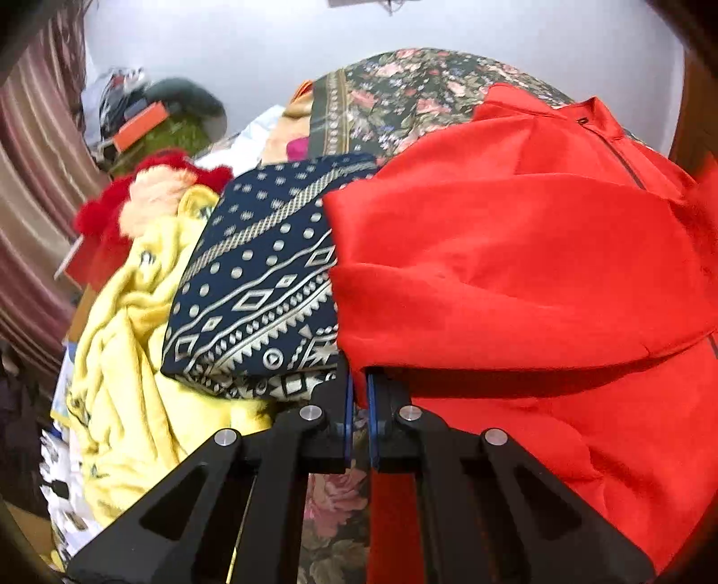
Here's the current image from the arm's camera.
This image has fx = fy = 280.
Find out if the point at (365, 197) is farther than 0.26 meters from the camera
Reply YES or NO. NO
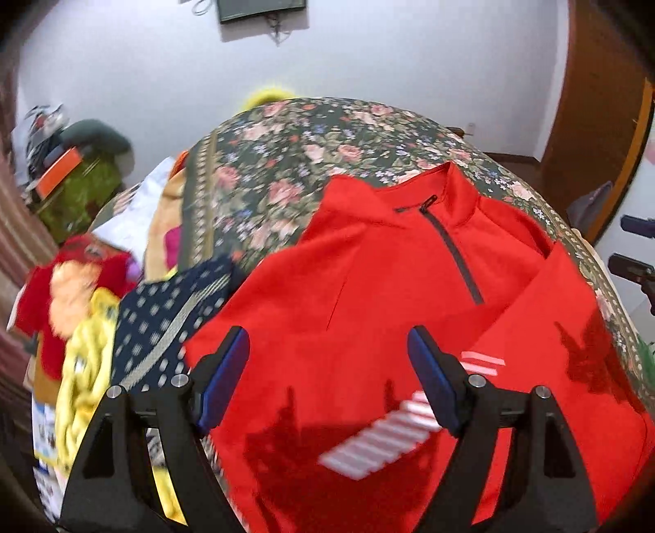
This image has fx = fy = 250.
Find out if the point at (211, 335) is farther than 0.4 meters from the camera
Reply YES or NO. NO
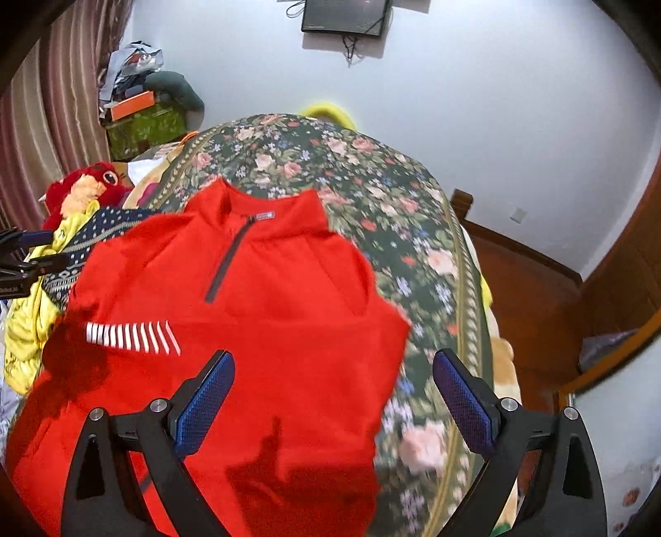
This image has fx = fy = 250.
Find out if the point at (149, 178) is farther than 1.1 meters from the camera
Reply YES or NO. NO
